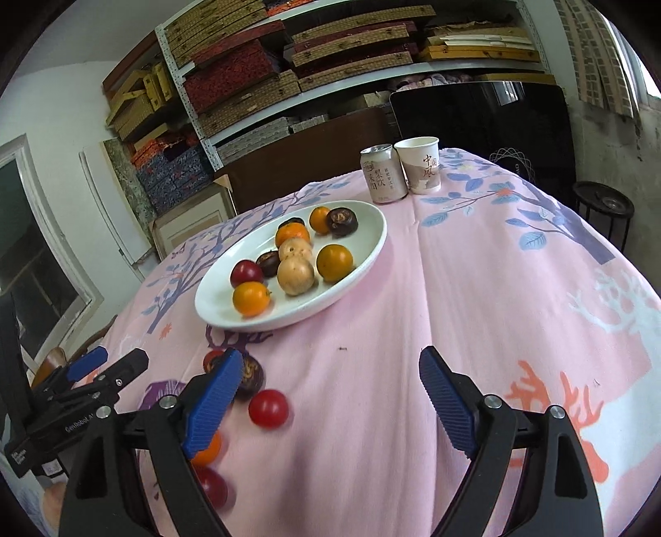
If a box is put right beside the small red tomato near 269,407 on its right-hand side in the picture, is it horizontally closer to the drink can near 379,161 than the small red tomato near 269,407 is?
Yes.
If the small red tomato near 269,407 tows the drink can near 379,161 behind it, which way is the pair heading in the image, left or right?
Left.
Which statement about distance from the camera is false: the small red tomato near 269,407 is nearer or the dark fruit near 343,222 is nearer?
The dark fruit is nearer.
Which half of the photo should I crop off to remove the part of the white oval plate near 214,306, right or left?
Left.
